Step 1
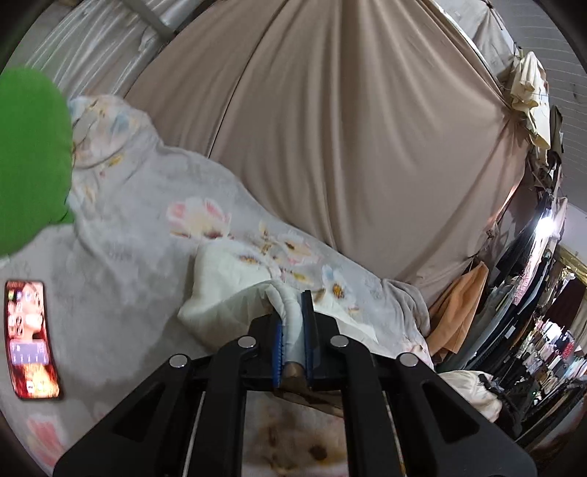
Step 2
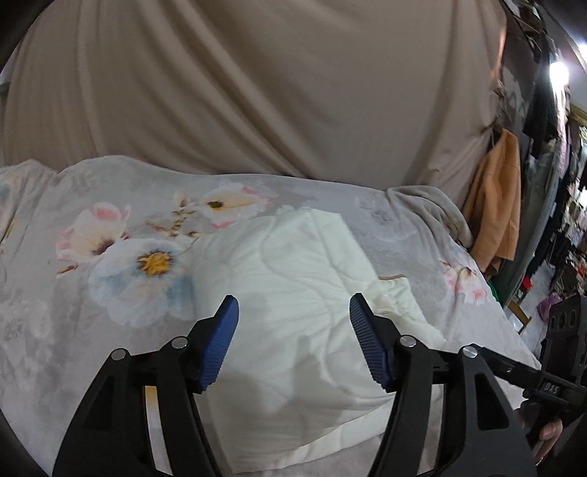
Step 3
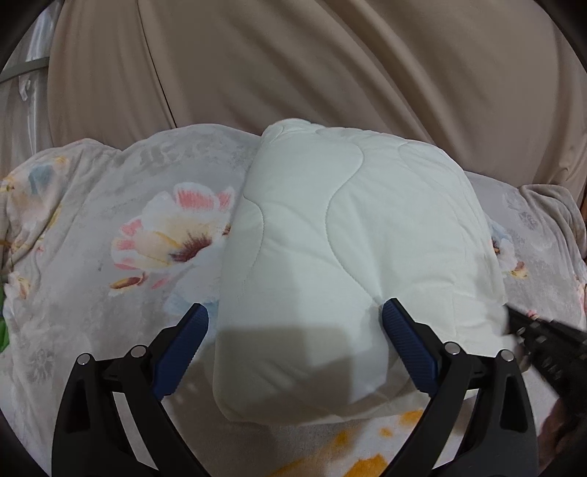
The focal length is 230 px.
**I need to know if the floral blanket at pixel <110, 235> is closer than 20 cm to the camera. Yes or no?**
no

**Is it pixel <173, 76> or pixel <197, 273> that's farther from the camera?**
pixel <173, 76>

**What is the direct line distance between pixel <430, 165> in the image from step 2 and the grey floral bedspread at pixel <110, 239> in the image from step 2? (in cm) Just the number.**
87.1

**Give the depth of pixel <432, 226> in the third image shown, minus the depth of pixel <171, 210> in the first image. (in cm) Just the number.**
-37.6

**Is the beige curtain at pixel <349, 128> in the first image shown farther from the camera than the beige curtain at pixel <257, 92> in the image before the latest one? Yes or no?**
yes

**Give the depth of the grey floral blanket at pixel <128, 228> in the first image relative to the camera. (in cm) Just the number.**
37.8

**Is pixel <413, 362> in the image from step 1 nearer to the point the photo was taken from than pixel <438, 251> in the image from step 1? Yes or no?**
yes

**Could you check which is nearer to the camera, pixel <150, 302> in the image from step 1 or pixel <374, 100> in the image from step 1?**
pixel <150, 302> in the image from step 1

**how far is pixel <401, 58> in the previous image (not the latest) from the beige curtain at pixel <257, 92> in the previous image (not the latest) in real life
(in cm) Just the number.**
38.4

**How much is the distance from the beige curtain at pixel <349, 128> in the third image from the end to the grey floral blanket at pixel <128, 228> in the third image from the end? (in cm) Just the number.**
65.8

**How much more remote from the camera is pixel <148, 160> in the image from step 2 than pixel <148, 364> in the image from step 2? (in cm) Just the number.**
42.1

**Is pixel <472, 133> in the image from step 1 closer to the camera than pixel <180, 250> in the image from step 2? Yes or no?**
no

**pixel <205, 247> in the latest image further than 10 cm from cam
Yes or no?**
yes

